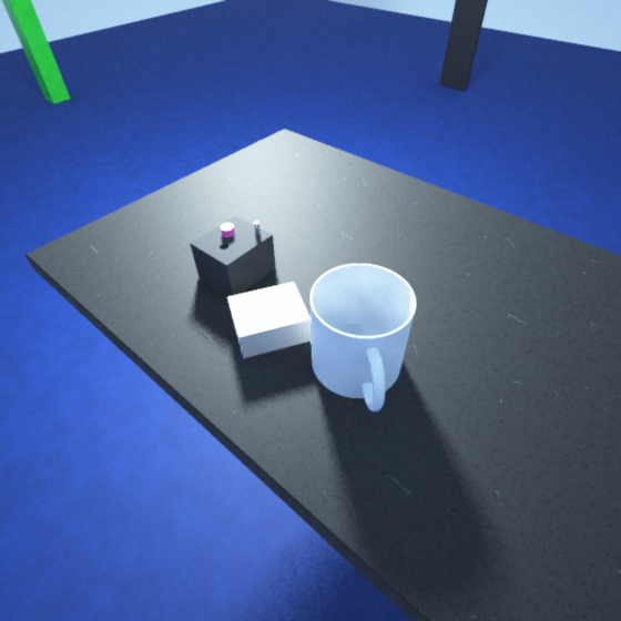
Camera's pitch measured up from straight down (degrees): 44 deg
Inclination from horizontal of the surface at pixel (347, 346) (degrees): 90 deg
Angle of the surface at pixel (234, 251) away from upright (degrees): 89 deg
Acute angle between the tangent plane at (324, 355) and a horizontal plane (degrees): 90 deg
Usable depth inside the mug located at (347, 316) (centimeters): 8.6 centimeters
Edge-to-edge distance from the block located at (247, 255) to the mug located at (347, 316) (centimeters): 12.0 centimeters
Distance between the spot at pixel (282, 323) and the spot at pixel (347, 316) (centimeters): 7.5 centimeters
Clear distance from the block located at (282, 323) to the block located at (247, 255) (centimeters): 3.2 centimeters
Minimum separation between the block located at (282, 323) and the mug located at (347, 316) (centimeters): 0.8 centimeters
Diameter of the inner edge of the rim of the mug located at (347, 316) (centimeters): 9.1 centimeters
